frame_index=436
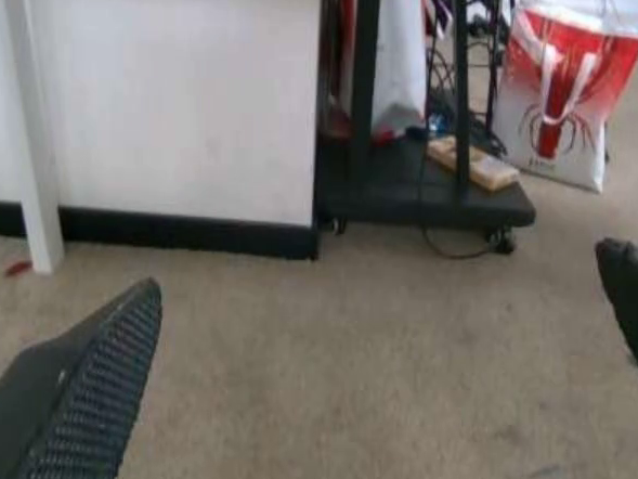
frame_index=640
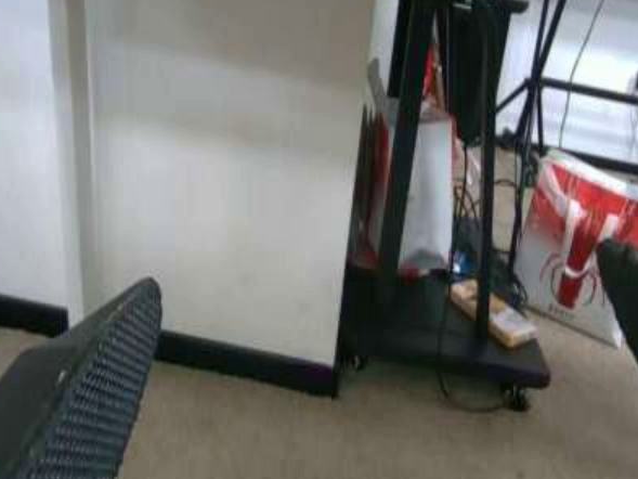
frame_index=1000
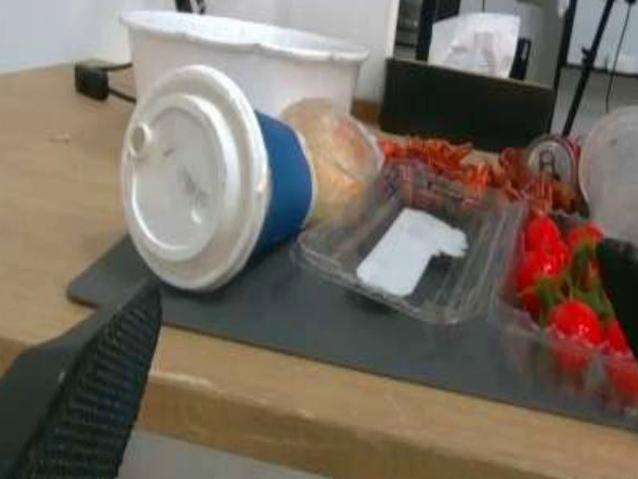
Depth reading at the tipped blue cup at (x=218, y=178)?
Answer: Around 246 mm
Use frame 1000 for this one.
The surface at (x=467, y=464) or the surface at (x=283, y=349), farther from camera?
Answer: The surface at (x=283, y=349)
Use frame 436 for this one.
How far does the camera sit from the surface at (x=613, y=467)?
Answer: Around 606 mm
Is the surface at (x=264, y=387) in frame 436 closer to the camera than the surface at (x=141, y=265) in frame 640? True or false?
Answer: True
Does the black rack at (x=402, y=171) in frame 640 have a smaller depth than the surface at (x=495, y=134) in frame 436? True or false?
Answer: True
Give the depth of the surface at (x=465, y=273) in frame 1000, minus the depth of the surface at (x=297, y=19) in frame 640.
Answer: -480 mm
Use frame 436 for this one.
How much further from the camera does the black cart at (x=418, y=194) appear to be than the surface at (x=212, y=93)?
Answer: Around 142 mm
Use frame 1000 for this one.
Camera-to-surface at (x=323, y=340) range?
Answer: Around 251 mm
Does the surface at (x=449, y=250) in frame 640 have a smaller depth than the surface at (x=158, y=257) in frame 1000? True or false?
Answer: False
